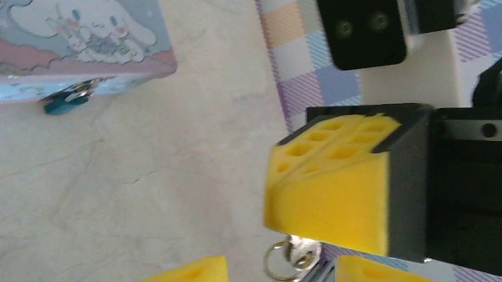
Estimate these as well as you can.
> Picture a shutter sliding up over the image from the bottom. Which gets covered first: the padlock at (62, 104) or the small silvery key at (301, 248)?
the small silvery key
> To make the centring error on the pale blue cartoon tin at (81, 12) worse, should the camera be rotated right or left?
right
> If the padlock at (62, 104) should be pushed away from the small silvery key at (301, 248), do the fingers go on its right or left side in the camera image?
right
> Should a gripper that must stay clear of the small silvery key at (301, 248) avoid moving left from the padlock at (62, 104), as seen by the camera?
no
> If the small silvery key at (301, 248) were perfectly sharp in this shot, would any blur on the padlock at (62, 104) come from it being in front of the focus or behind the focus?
behind the focus
